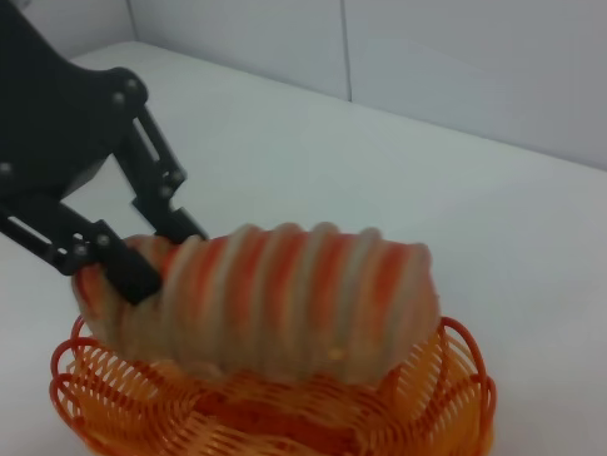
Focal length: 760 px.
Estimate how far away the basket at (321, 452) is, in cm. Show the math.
True size: about 16.3 cm
Opposite edges: (68, 424), (491, 424)
Size in the image = 491 - 68 = 423 px
Depth = focal length * true size / size in the image = 760 * 16.3 / 423 = 29.3 cm
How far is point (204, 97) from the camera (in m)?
0.747
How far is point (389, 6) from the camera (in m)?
0.582
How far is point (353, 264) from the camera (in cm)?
28.0
